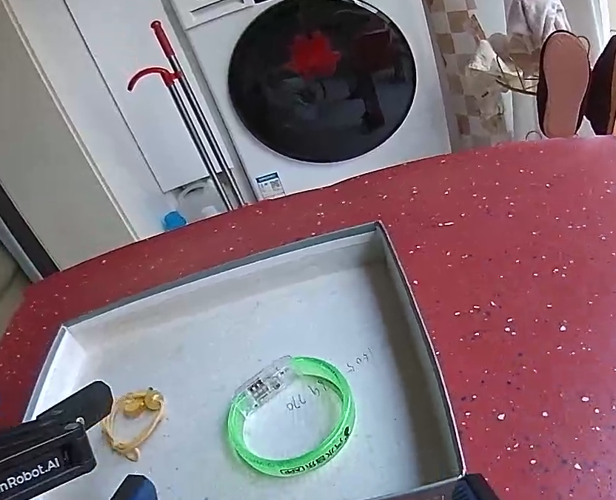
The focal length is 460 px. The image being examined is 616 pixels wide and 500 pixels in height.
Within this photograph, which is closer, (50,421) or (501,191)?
(50,421)

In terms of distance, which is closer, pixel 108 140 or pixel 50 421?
pixel 50 421

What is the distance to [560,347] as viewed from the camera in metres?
0.246

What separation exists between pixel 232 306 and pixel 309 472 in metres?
0.170

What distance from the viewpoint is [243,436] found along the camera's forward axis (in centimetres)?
25.3

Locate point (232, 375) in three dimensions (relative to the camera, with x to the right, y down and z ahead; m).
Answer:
(-0.052, 0.085, 0.302)

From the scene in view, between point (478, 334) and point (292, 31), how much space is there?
105.9 centimetres

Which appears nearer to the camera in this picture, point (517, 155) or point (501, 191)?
point (501, 191)

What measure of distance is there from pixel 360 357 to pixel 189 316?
16.1 centimetres

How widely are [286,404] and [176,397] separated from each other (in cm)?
8.7

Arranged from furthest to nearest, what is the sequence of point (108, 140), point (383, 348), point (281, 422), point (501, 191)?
point (108, 140) > point (501, 191) > point (383, 348) > point (281, 422)

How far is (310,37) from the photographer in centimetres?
111.9

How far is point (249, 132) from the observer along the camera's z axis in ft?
4.202

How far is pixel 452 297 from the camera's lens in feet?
1.009

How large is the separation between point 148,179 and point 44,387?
109.5 cm

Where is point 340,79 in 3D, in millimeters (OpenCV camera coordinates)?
(88, -473, 1187)

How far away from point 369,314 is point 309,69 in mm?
1014

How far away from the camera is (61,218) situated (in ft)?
3.474

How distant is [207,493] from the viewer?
9.02 inches

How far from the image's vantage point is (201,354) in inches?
12.93

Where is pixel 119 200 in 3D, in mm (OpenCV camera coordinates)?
(-471, -145, 1091)

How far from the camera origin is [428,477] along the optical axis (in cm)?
20.3

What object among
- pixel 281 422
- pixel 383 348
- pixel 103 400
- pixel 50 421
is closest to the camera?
pixel 50 421
